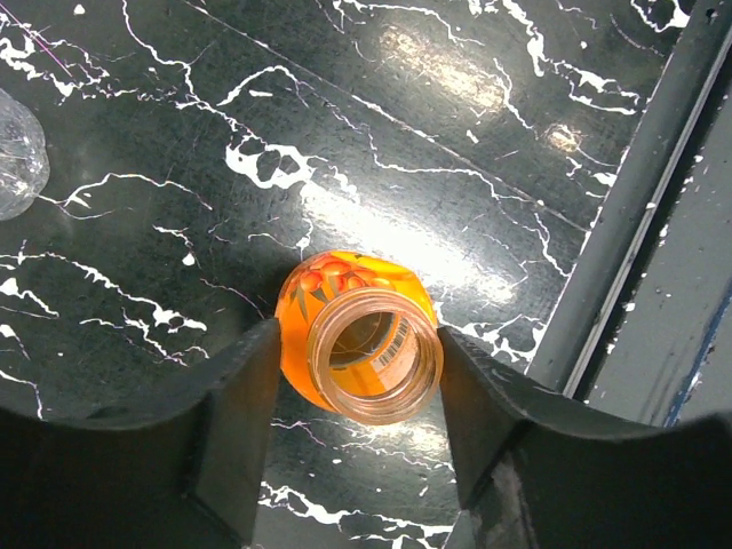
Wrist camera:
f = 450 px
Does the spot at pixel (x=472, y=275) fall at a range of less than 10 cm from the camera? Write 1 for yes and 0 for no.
0
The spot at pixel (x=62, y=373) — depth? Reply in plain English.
It's roughly 21.7 cm from the lens.
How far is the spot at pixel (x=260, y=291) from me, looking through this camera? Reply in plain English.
Close to 23.1 cm.
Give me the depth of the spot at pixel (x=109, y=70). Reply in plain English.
Somewhere near 21.1 cm.
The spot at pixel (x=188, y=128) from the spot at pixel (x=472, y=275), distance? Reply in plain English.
I'd say 16.8 cm.
